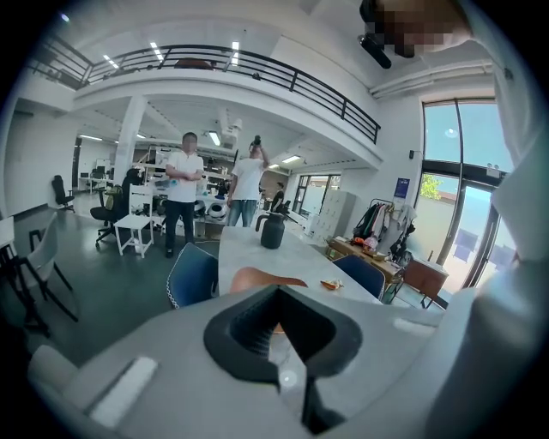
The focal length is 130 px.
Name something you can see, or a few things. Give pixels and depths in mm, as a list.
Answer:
- orange snack packet (332, 285): 512 mm
- wooden bowl (258, 279): 420 mm
- dark jug (272, 231): 763 mm

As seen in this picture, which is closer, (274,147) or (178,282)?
(178,282)

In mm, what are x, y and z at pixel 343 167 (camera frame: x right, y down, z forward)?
(2203, -1764, 3769)

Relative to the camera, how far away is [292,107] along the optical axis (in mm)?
1767

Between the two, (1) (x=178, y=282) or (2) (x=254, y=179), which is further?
(2) (x=254, y=179)

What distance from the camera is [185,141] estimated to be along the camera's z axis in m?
1.215

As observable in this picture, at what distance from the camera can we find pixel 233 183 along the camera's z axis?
1774 millimetres

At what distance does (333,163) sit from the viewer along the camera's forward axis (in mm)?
4142

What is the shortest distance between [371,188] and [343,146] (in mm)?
1488

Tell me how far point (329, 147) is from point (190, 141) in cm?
324.8

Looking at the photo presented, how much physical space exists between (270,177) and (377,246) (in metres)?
4.755

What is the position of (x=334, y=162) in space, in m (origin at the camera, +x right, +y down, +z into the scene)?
(2.052, -2.062, 4.053)

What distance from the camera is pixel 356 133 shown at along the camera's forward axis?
84.76 inches

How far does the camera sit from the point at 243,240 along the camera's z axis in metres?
0.824

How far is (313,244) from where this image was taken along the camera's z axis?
3754 mm

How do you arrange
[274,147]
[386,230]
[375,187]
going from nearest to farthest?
[386,230], [375,187], [274,147]

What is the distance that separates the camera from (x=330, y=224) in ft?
12.034

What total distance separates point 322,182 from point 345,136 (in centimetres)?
292.8
